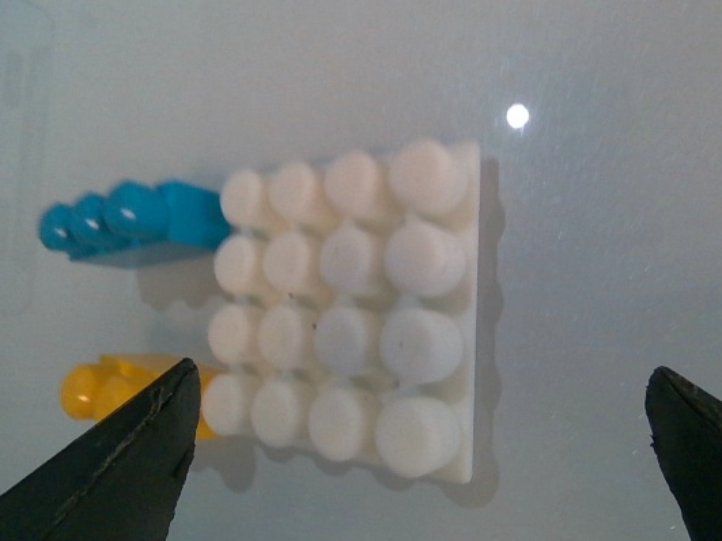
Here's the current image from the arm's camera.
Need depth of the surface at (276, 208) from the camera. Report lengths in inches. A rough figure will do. 9 inches
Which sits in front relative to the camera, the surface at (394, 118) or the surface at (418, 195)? the surface at (418, 195)
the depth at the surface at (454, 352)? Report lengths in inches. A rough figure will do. 8 inches
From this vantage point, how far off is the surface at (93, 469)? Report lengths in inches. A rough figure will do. 3 inches
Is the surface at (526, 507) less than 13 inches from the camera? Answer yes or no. yes
